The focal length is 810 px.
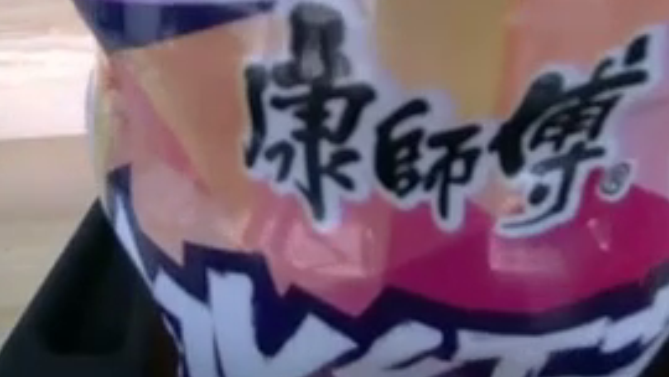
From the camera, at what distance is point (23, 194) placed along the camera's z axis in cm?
54.6

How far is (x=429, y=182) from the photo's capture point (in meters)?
0.058

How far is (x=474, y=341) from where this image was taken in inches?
2.61

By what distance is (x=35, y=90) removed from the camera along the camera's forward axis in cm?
60.3

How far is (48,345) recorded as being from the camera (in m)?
0.084

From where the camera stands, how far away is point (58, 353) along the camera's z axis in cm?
8.4

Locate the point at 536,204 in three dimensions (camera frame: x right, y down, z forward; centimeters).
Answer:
(1.5, 0.1, 6.0)

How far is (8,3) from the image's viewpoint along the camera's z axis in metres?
0.560

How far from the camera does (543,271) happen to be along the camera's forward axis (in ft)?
0.207

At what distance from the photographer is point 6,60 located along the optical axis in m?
0.593
